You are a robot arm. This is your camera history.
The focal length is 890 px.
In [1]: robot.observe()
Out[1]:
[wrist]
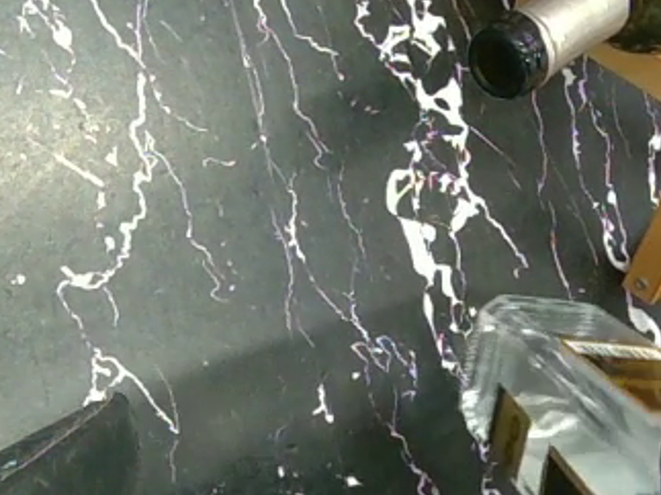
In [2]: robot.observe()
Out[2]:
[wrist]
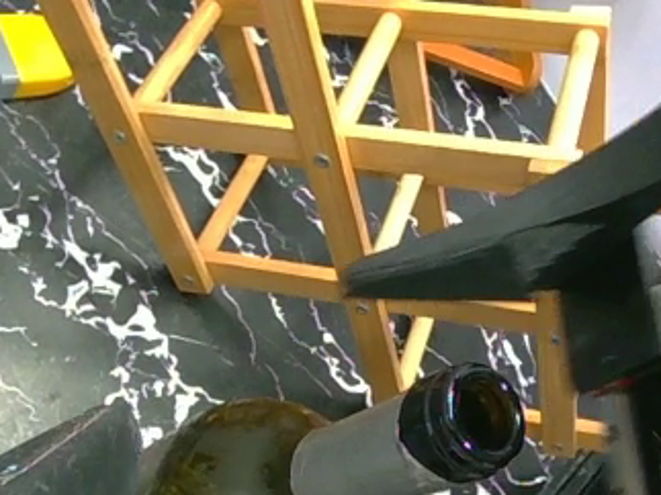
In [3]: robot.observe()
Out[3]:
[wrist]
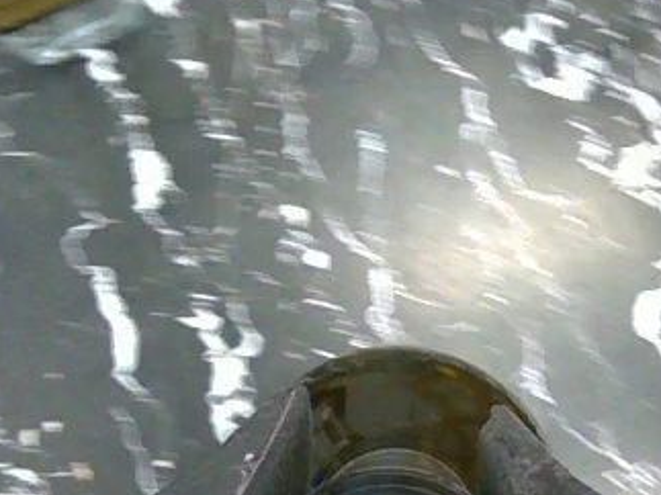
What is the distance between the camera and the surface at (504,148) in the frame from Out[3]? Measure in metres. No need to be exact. 0.39 m.
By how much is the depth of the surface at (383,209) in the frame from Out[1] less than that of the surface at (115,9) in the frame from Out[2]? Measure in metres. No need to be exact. 0.21 m.
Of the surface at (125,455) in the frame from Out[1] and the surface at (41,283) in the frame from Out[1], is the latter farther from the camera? Yes.
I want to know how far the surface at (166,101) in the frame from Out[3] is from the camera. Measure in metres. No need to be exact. 0.41 m.
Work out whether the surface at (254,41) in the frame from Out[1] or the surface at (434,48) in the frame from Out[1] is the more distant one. The surface at (434,48) in the frame from Out[1].
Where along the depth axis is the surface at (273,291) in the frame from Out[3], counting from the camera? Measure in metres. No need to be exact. 0.39 m.
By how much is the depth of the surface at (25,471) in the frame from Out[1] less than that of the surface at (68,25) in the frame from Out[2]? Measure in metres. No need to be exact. 0.29 m.
